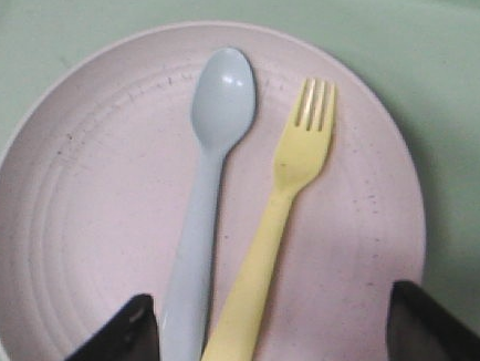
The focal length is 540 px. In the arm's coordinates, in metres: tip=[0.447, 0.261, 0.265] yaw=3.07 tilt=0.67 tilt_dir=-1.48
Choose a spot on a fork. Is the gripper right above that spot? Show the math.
Fork: pixel (301, 151)
Where the gripper would land: (320, 339)
Error right in the picture: about -0.004 m
Error up in the picture: about 0.089 m
Picture right, in the arm's axes = (cos(yaw), sin(yaw)) = (cos(3.07), sin(3.07)) = (-0.997, 0.072)
Picture up, in the arm's axes = (-sin(yaw), cos(yaw)) = (-0.072, -0.997)
Move = error right * picture right + error up * picture up = -0.004 * (-0.997, 0.072) + 0.089 * (-0.072, -0.997) = (-0.002, -0.089) m
New position = tip + move = (0.447, 0.261) + (-0.002, -0.089) = (0.445, 0.172) m
Length of the move = sqrt((-0.002)^2 + (-0.089)^2) = 0.089 m
Lined up (within 0.02 m)? 0.089 >= 0.02, so no
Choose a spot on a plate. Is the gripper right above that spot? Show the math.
Plate: pixel (92, 182)
Where the gripper would land: (320, 339)
Error right in the picture: about -0.111 m
Error up in the picture: about 0.078 m
Picture right, in the arm's axes = (cos(yaw), sin(yaw)) = (cos(3.07), sin(3.07)) = (-0.997, 0.072)
Picture up, in the arm's axes = (-sin(yaw), cos(yaw)) = (-0.072, -0.997)
Move = error right * picture right + error up * picture up = -0.111 * (-0.997, 0.072) + 0.078 * (-0.072, -0.997) = (0.105, -0.086) m
New position = tip + move = (0.447, 0.261) + (0.105, -0.086) = (0.552, 0.175) m
Length of the move = sqrt(0.105^2 + (-0.086)^2) = 0.136 m
Lined up (within 0.02 m)? 0.136 >= 0.02, so no
